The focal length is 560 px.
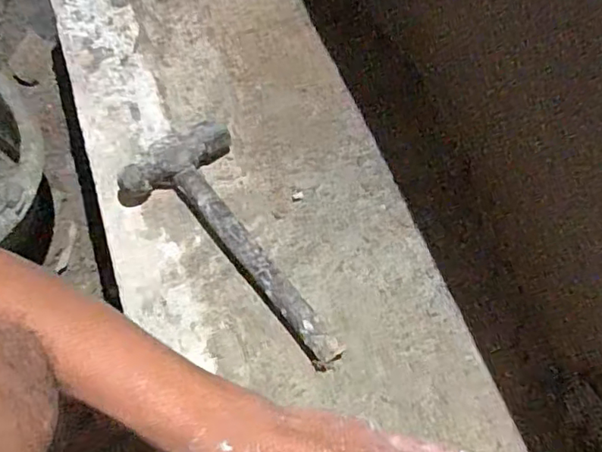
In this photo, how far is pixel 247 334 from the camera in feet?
1.37

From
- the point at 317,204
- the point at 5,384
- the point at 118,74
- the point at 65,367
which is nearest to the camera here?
the point at 5,384

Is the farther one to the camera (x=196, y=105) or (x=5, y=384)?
(x=196, y=105)

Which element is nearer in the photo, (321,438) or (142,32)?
(321,438)

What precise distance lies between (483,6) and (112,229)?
1.080 ft

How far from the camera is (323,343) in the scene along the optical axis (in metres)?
0.40

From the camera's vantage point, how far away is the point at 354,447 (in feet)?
1.15

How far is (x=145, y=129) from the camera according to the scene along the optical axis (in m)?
0.49

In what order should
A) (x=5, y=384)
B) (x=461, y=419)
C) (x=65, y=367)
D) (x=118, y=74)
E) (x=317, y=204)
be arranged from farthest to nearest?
1. (x=118, y=74)
2. (x=317, y=204)
3. (x=461, y=419)
4. (x=65, y=367)
5. (x=5, y=384)

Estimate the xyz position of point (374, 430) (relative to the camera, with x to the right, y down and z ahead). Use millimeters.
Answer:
(48, 134, 366)

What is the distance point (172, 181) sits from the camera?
451 millimetres

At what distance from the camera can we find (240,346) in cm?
41.3

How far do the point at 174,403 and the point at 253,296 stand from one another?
0.383ft

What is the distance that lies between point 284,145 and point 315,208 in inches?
2.61

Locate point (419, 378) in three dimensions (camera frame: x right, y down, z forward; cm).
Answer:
(8.8, 11.2, 41.1)

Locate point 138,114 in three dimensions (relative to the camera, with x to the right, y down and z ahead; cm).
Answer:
(-14.3, -9.8, 49.0)

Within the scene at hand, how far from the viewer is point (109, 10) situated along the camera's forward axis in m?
0.55

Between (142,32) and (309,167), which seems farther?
(142,32)

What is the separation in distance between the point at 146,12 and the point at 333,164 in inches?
9.68

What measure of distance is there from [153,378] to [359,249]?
191mm

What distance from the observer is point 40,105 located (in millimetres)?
711

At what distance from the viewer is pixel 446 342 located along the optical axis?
42.1cm

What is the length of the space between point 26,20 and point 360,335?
58.7 cm
